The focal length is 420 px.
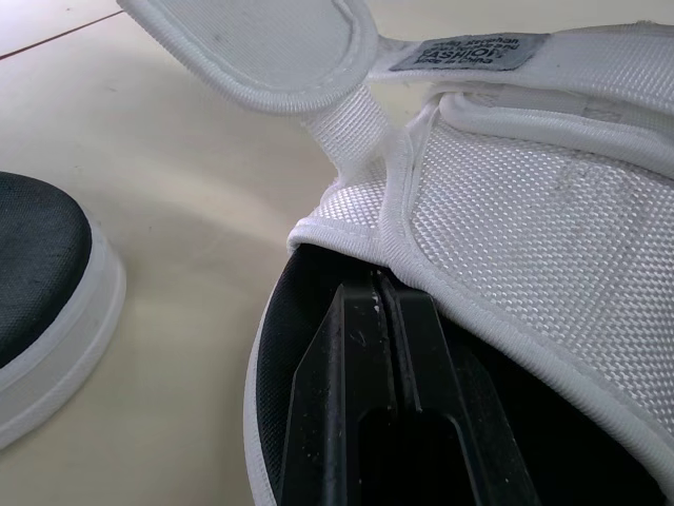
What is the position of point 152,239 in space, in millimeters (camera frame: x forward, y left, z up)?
(146, 65, 5)

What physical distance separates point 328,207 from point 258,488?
6.0cm

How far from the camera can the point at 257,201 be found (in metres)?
0.165

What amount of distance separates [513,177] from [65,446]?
0.398 feet

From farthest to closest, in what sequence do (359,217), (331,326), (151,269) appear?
(151,269)
(359,217)
(331,326)

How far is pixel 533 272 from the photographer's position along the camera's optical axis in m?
0.078

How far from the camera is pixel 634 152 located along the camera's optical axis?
0.083 m

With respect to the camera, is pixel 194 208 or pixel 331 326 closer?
pixel 331 326

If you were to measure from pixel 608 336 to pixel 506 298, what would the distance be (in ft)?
0.058

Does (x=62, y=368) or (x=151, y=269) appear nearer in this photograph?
(x=62, y=368)

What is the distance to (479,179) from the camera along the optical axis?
9.1 cm

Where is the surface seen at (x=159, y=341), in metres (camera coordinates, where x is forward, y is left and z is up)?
(0.120, 0.052, -0.026)

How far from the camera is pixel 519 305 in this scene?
0.243ft

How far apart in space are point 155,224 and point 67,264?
4.7cm

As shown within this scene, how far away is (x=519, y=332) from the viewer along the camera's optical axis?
7.1cm

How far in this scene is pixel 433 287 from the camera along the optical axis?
0.077 metres

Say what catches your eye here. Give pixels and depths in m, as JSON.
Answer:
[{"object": "grey tag", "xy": [470, 53], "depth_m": 0.099}, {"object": "sandal", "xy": [548, 242], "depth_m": 0.080}]

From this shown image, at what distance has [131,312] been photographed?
12.5 centimetres
